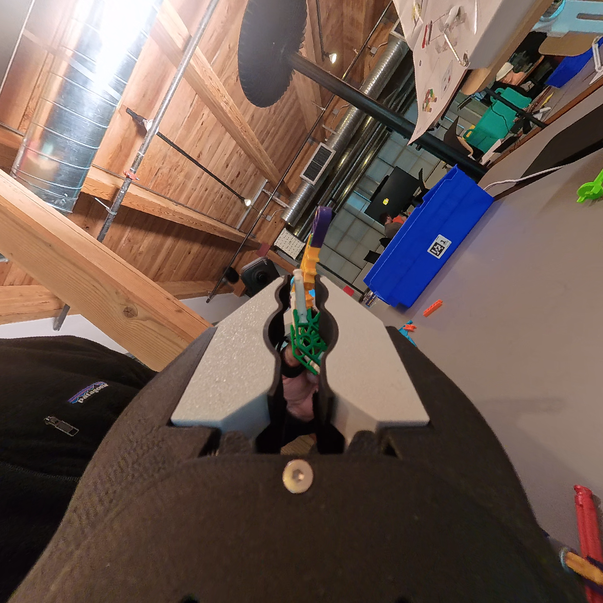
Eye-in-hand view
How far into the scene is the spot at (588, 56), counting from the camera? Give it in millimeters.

around 1617 millimeters

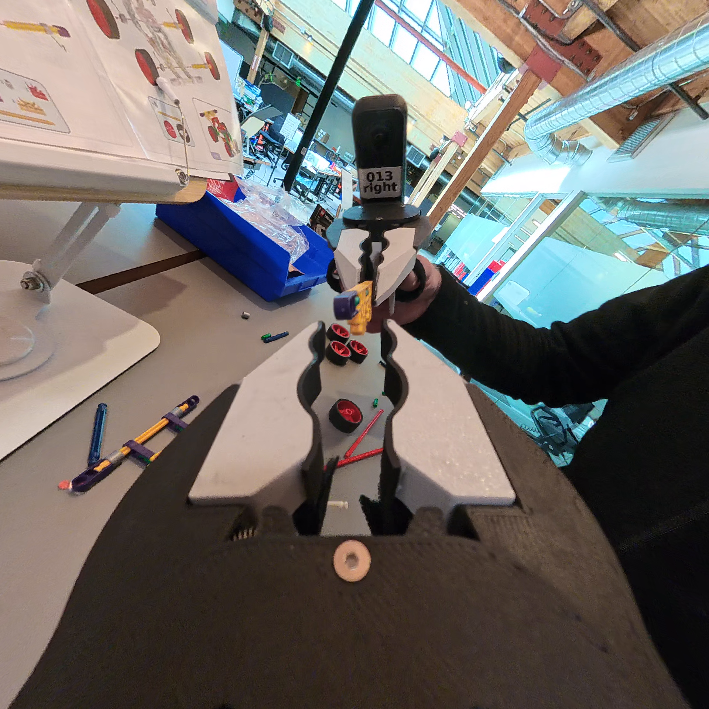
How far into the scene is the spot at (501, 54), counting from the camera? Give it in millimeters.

around 3371 millimeters

